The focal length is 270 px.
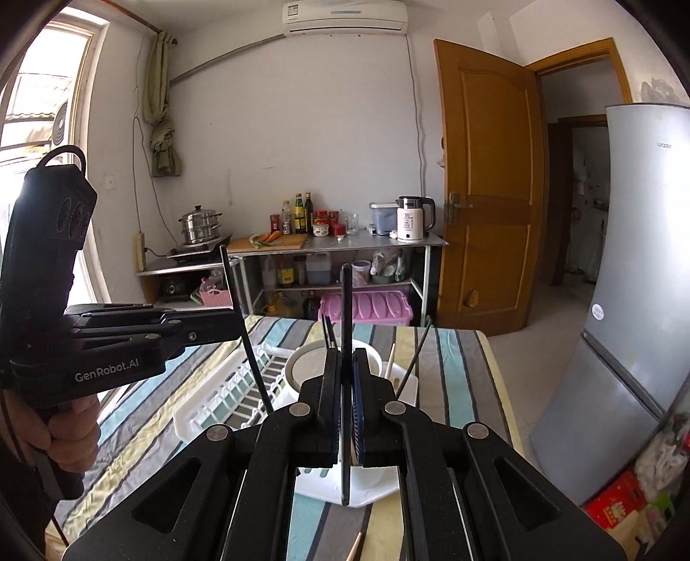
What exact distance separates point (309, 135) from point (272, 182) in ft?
1.315

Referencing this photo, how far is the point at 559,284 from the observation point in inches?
96.91

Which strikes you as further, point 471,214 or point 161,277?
point 161,277

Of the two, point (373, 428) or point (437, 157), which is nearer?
point (373, 428)

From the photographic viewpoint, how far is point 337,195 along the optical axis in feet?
5.450

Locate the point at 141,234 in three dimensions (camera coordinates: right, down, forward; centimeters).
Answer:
(-124.0, -33.8, 126.3)

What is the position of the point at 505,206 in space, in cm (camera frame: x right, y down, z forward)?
(99.4, -51.0, 135.1)

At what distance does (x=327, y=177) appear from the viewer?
5.310ft

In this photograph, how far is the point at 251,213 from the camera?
1693 mm

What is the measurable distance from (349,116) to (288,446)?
1.830 m

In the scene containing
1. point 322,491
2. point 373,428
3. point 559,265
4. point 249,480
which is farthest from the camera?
point 559,265

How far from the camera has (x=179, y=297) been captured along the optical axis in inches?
58.42

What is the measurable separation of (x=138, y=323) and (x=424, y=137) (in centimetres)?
186.6

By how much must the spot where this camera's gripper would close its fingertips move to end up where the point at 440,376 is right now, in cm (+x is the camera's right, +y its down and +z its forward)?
(18.8, 13.2, 34.2)

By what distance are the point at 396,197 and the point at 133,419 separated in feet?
5.767

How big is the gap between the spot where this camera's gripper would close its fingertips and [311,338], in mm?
500

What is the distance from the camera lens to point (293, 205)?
1660 millimetres

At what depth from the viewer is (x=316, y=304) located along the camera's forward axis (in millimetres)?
1778

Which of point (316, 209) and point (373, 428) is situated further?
point (316, 209)

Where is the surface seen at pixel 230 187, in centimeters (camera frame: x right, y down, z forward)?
(-77.9, -70.9, 162.1)

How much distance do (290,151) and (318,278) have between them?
2.850ft

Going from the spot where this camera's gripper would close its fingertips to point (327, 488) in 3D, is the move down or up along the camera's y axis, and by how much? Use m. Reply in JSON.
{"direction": "down", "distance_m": 0.216}

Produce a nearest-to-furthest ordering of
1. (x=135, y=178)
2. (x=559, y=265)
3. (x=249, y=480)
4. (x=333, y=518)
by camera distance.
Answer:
1. (x=249, y=480)
2. (x=333, y=518)
3. (x=135, y=178)
4. (x=559, y=265)

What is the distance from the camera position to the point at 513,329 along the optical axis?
1.722m

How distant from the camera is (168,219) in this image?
63.53 inches

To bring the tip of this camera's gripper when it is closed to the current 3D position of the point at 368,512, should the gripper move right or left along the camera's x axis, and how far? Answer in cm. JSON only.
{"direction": "right", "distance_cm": 3.1}

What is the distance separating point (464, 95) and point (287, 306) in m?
1.764
